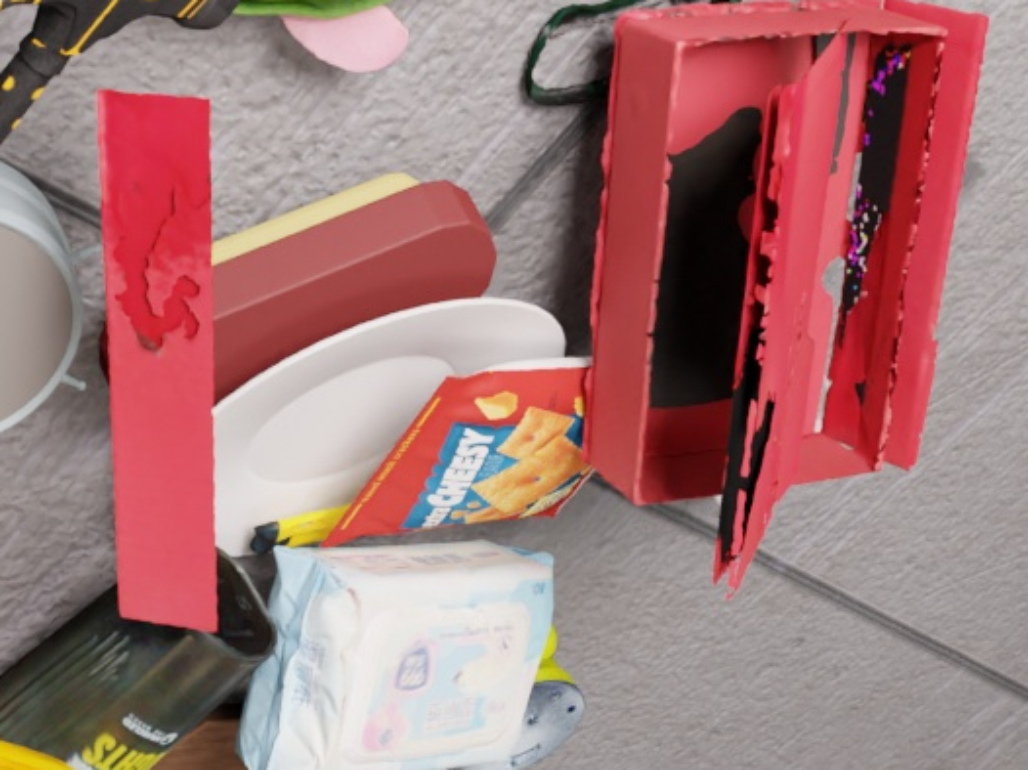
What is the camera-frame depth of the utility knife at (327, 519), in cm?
90.5
